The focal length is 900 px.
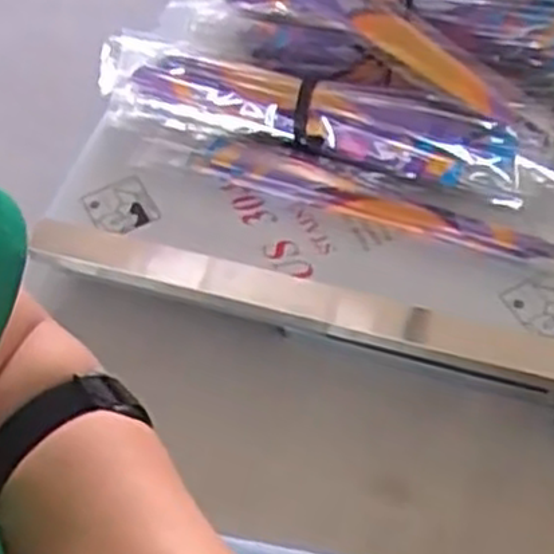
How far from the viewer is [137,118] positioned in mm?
1367

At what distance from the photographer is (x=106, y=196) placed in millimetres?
1276

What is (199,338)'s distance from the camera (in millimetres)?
1269

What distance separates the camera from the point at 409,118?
1.227 meters

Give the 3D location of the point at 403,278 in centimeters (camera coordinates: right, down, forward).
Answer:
(16.8, 0.1, 120.9)

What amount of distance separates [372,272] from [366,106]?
0.754 feet

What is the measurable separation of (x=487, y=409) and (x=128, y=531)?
937mm

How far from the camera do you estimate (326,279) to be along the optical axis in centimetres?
122.2

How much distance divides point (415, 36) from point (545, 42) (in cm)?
17.9

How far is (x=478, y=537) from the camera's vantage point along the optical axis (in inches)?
44.51

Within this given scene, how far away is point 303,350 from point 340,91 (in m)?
0.366

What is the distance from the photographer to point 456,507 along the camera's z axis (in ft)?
3.779

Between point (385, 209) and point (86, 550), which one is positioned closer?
point (86, 550)

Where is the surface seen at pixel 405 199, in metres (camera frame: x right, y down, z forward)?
(0.180, -0.109, 1.257)

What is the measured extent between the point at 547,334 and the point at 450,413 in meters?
0.166

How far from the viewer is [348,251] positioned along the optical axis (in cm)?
123.5

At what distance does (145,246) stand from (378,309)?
33.4 centimetres

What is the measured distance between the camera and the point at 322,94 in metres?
1.247

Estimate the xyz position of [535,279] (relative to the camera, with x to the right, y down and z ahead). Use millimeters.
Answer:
(339, 3, 1187)
